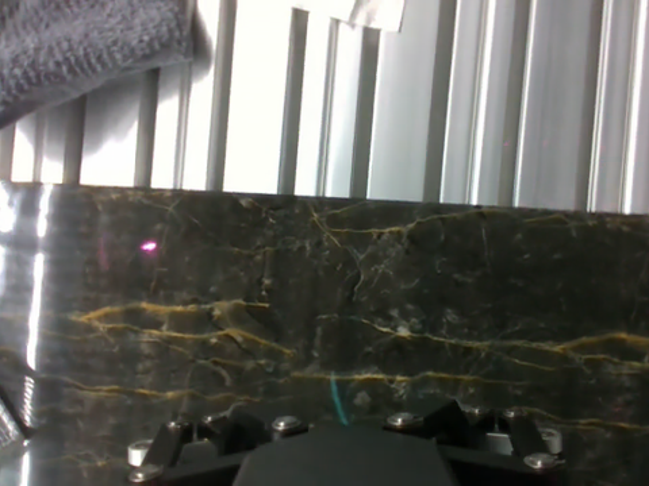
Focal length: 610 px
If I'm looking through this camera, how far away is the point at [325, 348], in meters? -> 0.333 meters
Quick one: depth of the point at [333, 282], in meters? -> 0.333 meters
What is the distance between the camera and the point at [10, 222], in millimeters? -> 351 millimeters
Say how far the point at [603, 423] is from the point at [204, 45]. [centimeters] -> 29.7 centimeters
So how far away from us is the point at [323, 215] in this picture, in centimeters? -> 33.3 centimeters
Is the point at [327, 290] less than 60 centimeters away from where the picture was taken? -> Yes
